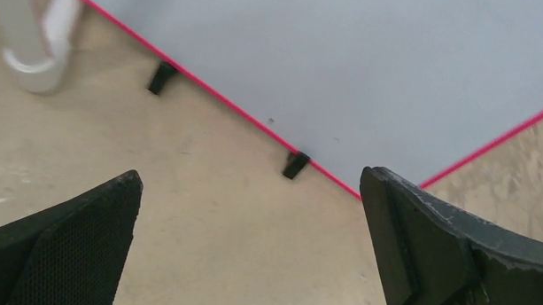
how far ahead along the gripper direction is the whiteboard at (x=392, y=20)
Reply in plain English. 137 mm more.
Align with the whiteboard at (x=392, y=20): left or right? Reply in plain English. My answer: right.
